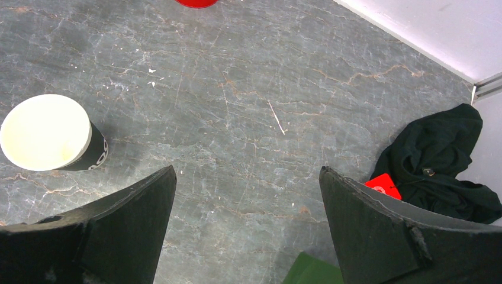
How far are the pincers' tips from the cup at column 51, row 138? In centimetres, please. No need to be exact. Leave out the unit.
26

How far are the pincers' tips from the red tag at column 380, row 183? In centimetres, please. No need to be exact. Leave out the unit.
37

